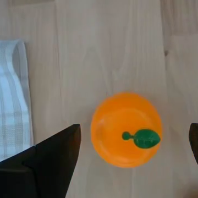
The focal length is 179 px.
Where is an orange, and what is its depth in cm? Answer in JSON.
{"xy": [126, 129], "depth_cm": 10.8}
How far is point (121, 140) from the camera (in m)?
0.109
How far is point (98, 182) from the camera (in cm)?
15.3
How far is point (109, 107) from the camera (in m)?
0.120
